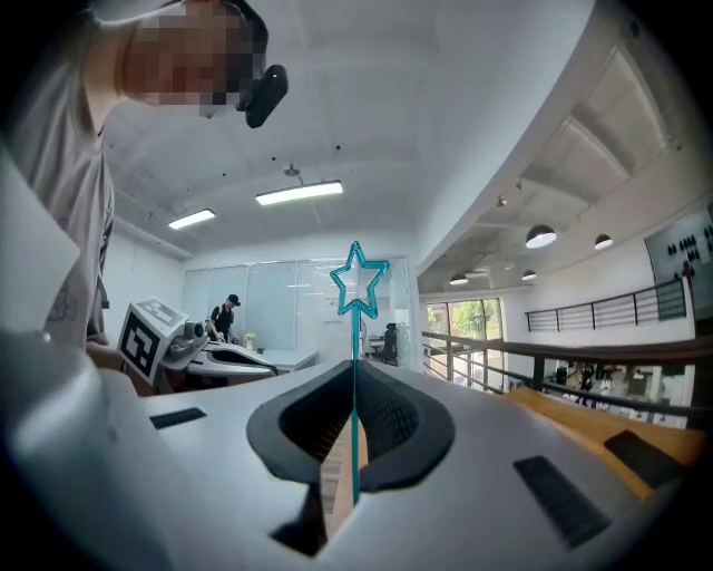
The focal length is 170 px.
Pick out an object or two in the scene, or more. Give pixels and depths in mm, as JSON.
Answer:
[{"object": "star stick", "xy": [357, 284], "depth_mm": 2825}]

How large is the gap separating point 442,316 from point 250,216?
20.778ft

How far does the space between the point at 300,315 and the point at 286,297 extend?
0.412 m

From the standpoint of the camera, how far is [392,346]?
3.376m

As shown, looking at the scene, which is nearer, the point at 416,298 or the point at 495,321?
the point at 416,298

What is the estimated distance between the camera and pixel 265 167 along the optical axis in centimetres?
226.7

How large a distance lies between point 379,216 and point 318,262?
142.7cm

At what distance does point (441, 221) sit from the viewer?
179.0cm

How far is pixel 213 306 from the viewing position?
2.900 m

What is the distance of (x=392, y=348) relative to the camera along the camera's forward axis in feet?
11.078

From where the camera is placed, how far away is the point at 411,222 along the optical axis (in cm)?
298.3

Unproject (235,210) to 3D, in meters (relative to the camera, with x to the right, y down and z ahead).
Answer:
(-2.585, -1.527, 2.961)

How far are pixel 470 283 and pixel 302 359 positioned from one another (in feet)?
17.129

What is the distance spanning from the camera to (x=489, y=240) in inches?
164.27

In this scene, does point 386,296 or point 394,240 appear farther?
point 386,296

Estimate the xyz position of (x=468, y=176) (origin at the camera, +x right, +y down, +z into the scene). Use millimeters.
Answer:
(951, -904, 1152)

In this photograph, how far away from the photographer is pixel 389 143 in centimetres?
203.6

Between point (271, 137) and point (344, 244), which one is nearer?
point (271, 137)
